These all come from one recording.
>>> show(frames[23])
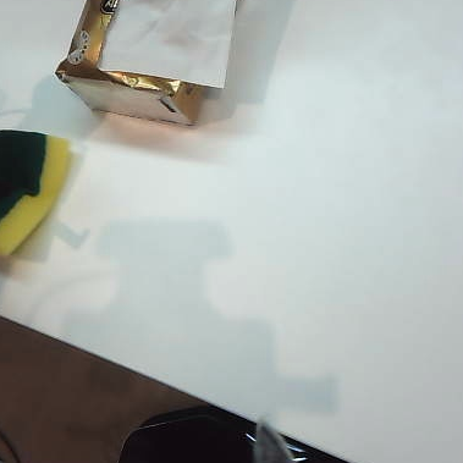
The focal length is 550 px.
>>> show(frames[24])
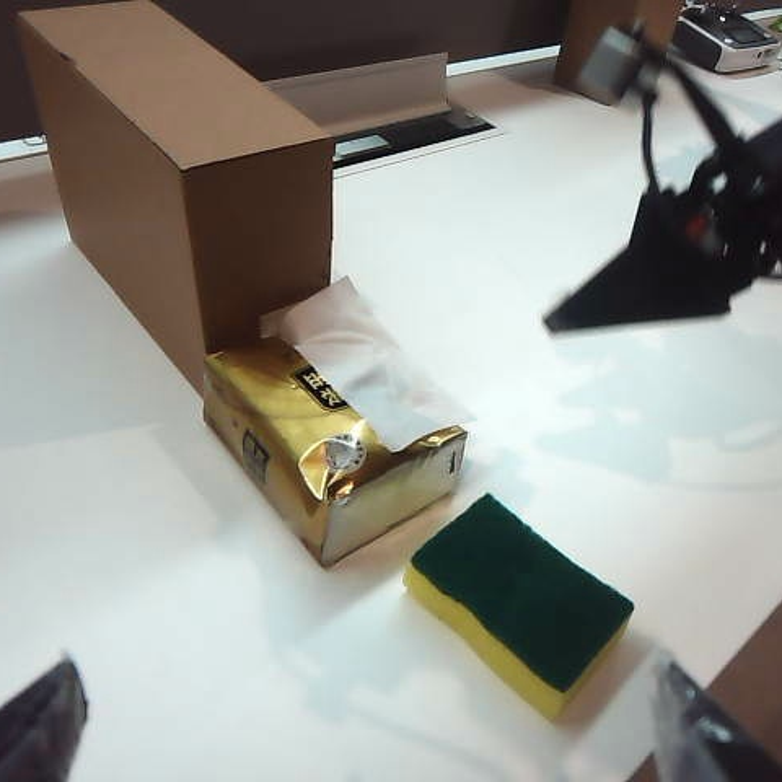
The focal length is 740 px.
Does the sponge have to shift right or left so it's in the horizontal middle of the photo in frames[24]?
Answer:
Left.
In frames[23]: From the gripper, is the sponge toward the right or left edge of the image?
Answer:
Left.
